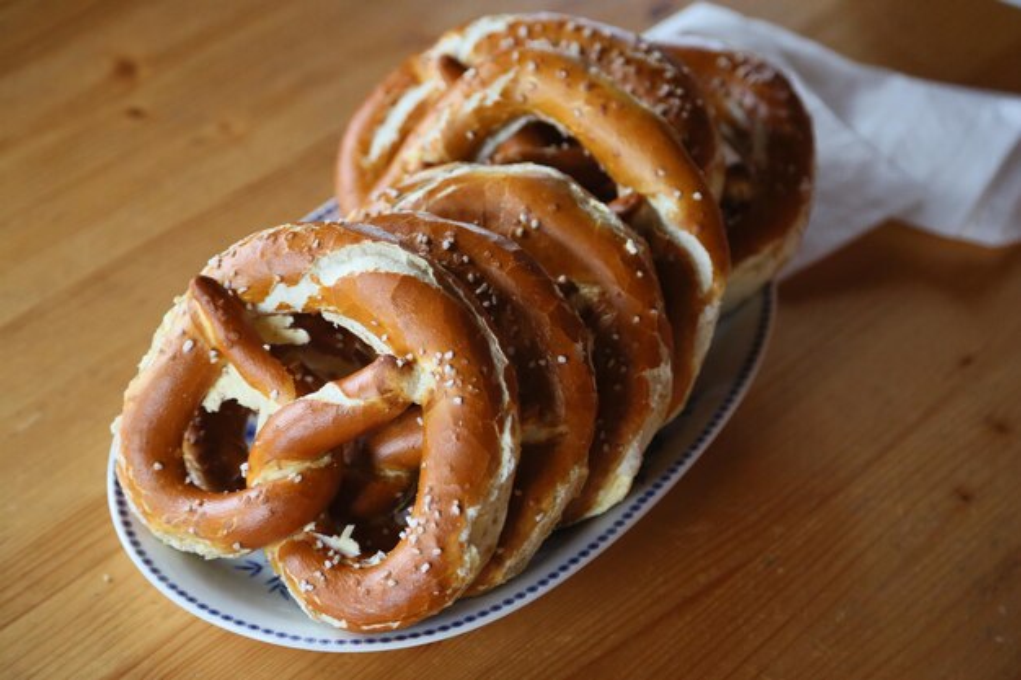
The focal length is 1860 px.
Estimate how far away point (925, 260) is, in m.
0.866
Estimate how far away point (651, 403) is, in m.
0.682
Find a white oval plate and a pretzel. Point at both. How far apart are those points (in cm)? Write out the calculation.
White oval plate: pixel (548, 569), depth: about 67.3 cm
Pretzel: pixel (328, 419), depth: about 63.3 cm
Gap in the image plane: about 9.4 cm
Depth gap = 67.3 - 63.3 = 4.0 cm
Straight-line distance = sqrt(gap in the image plane^2 + depth gap^2) = sqrt(9.4^2 + 4.0^2) = 10.2 cm
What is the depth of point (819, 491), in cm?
75.3
